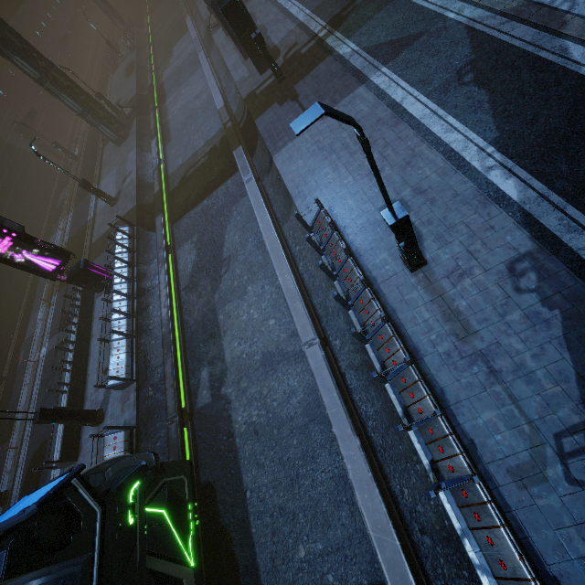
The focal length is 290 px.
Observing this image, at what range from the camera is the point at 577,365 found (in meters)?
6.07

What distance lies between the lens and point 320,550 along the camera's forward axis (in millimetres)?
8102

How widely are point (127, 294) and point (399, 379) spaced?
14.2 metres

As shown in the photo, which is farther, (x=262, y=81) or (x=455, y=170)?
(x=262, y=81)

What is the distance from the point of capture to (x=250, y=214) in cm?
1525

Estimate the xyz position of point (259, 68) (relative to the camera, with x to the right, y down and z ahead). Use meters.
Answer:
(-2.02, -13.59, 17.72)

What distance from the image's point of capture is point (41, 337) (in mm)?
20141

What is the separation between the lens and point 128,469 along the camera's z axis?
8.95 metres

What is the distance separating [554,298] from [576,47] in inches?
313

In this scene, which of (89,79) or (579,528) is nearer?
(579,528)

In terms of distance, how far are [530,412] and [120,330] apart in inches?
629

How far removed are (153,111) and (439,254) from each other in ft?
98.1

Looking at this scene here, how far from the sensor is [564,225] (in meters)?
7.09

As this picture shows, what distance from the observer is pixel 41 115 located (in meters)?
39.2

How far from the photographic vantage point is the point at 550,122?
26.8 ft

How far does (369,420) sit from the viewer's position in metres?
8.59

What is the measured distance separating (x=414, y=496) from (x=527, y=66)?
13053 millimetres

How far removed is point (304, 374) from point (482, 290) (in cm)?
602

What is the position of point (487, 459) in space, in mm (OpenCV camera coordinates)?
(4157, 3553, 6230)

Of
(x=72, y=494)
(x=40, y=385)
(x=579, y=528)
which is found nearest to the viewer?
(x=579, y=528)

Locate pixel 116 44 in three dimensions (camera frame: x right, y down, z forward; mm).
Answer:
(-27597, -38922, 45875)

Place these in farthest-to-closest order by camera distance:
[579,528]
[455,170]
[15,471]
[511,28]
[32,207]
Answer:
[32,207], [15,471], [511,28], [455,170], [579,528]

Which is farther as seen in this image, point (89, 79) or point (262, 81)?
point (89, 79)
